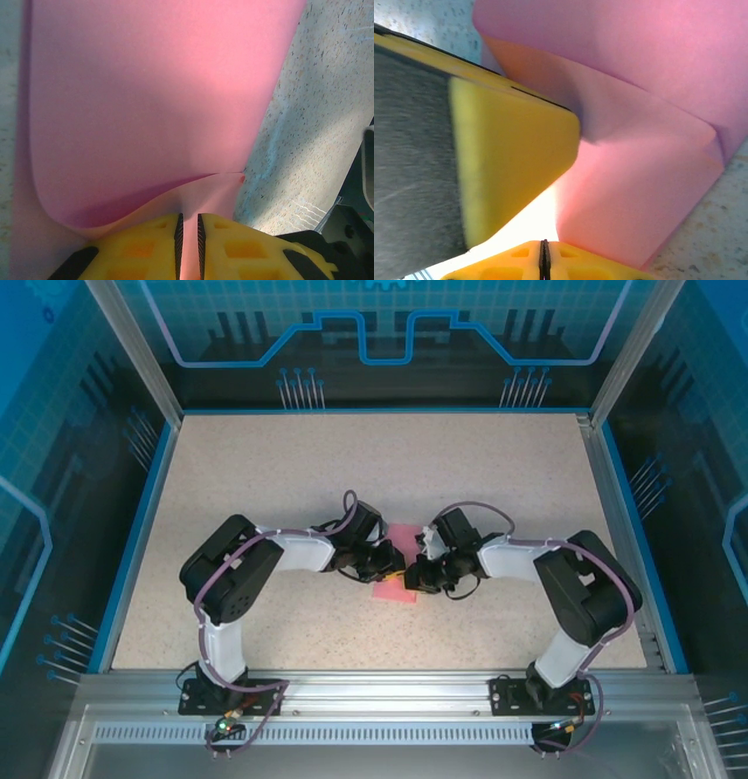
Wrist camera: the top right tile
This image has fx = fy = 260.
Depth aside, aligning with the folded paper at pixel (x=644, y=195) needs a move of three centimetres to the right and three centimetres up.
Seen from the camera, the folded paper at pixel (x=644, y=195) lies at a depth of seven centimetres.
